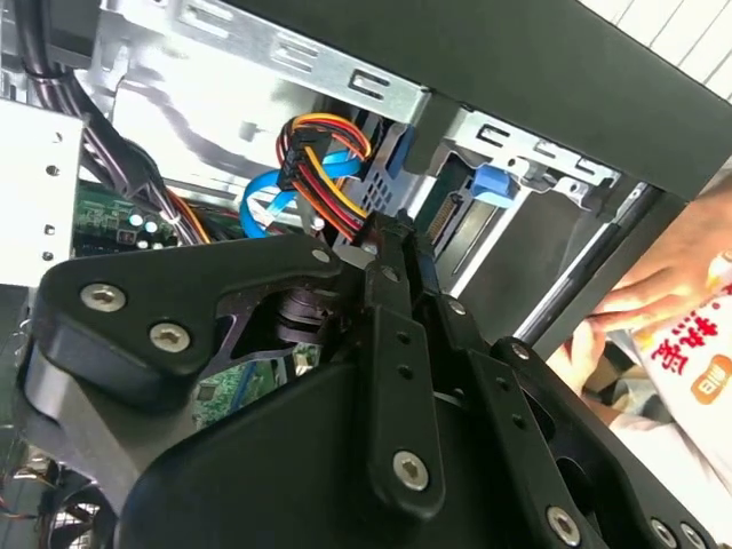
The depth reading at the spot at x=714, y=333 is 630 mm.
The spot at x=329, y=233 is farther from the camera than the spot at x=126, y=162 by 92 mm.
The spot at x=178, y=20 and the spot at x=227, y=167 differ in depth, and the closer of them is the spot at x=178, y=20.
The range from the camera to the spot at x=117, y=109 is 264 mm.
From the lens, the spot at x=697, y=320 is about 652 mm away.
